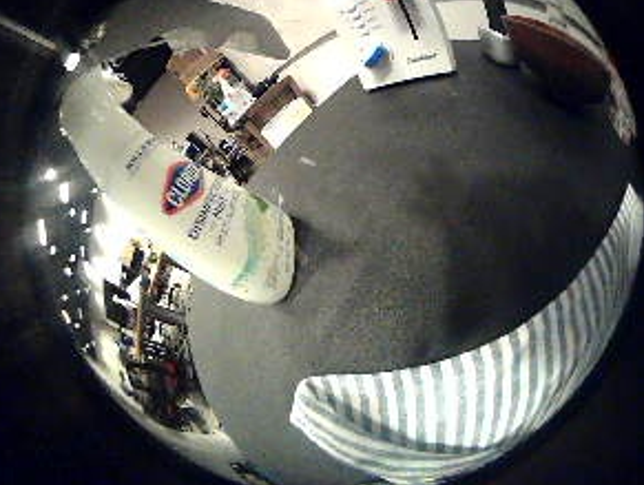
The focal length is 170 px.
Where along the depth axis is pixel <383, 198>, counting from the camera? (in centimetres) 13.2 cm
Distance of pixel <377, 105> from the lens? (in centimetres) 18.1 cm
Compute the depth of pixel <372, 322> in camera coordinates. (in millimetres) 108 mm
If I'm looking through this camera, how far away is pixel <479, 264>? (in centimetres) 7.7 cm
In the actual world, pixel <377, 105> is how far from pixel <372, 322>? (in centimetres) 26.8 cm
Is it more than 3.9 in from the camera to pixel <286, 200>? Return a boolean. true
